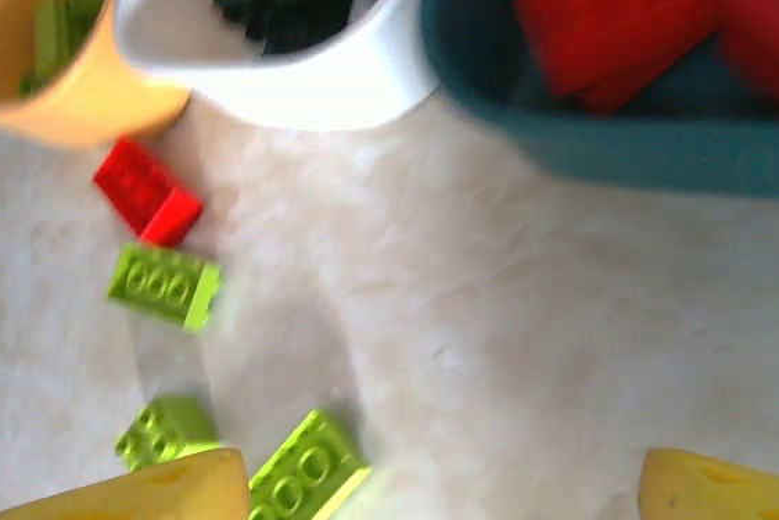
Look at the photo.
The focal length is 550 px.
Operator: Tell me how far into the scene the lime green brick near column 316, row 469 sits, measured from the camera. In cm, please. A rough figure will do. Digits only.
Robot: 21
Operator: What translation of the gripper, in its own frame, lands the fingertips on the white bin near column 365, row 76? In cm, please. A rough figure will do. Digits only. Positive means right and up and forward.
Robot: [-3, 5, 15]
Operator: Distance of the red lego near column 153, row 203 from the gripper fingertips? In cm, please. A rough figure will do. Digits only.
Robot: 24
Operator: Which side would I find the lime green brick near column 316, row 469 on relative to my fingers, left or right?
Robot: left
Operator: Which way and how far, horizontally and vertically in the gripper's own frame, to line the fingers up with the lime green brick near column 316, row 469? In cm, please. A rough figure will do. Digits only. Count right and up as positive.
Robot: [-5, -9]
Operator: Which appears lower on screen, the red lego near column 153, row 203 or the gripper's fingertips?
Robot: the gripper's fingertips
